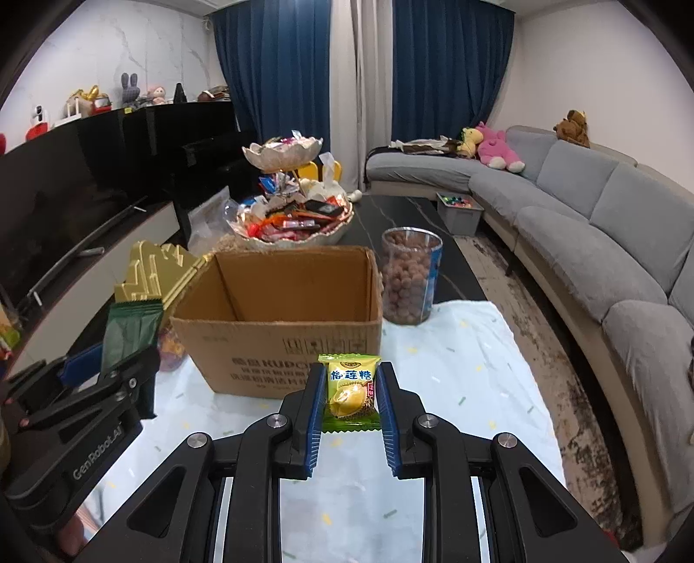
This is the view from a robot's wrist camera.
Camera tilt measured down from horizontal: 35°
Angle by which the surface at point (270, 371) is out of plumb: 2°
